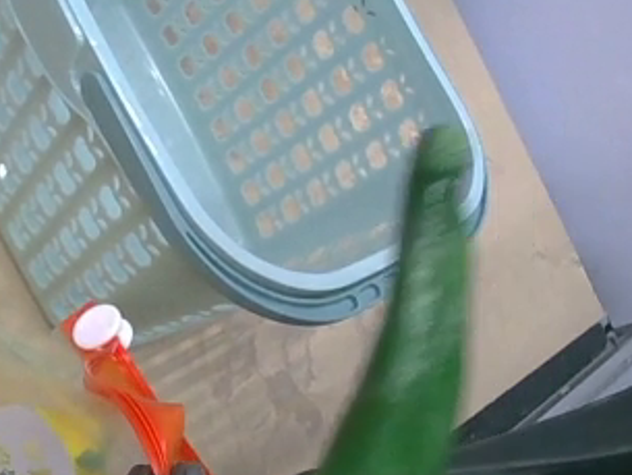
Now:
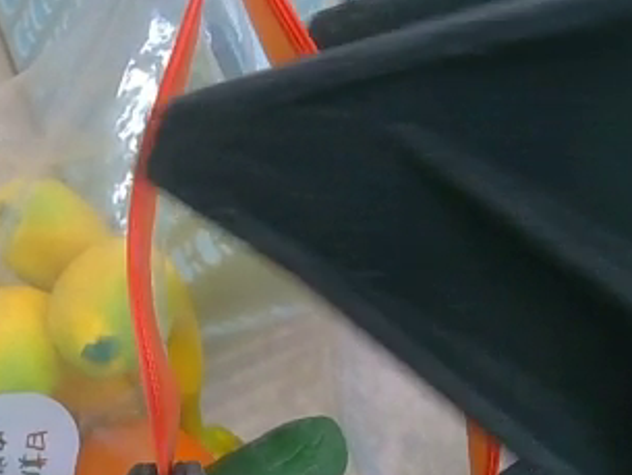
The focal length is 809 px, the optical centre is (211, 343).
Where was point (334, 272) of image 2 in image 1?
moved
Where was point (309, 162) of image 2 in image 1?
moved
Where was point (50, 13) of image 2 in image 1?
out of view
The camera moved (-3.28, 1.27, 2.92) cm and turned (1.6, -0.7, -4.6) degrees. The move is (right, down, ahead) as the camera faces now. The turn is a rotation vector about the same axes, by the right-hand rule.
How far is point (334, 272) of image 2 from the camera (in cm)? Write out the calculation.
Match in image 1: it moved, so can't triangulate
Depth by eye ~ 10.7 cm
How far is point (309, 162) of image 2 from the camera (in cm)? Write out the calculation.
Match in image 1: it moved, so can't triangulate
Depth by eye ~ 10.2 cm
